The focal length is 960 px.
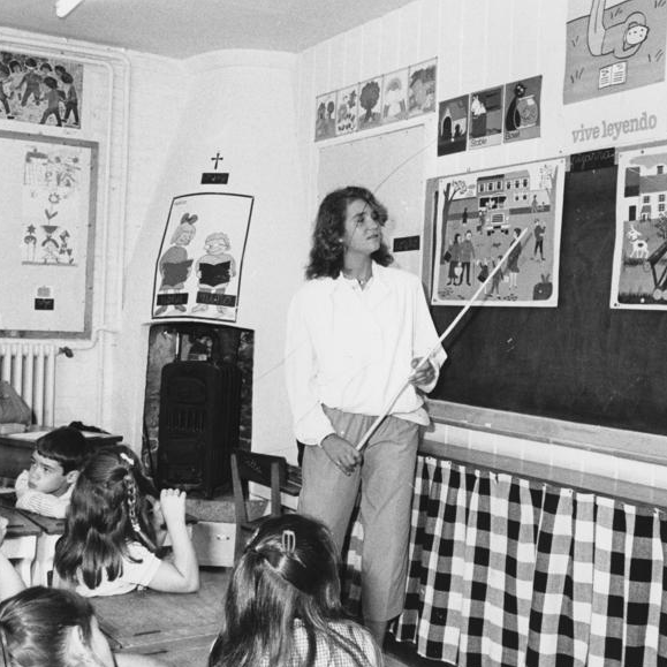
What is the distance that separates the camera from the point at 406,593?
363 centimetres

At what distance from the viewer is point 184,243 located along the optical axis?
5069 mm

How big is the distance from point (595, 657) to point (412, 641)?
37.6 inches

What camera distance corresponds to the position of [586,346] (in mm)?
3238

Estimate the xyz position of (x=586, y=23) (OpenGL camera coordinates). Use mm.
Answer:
(865, 1058, -3264)

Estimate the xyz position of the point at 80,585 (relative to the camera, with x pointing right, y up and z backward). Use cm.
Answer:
(-69, -69, -261)

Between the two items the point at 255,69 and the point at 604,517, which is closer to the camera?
the point at 604,517

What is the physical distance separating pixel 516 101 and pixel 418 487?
4.89 feet

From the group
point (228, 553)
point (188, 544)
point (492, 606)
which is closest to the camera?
point (188, 544)

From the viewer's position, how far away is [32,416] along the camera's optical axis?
5.22 meters

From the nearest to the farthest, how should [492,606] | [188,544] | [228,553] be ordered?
[188,544], [492,606], [228,553]

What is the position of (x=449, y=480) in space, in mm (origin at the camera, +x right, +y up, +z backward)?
(424, -537, -3488)

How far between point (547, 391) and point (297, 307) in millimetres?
950

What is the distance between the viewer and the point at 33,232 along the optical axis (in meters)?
5.26

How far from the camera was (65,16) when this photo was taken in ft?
15.8

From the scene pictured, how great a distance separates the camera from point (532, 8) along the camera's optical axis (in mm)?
3498

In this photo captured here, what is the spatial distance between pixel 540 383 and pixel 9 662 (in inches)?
88.6

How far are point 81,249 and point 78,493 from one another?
114 inches

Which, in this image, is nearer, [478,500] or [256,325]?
[478,500]

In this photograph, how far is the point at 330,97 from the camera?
4.73m

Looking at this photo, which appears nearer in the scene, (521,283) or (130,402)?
(521,283)

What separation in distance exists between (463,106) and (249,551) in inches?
97.5

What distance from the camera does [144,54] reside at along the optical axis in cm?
549
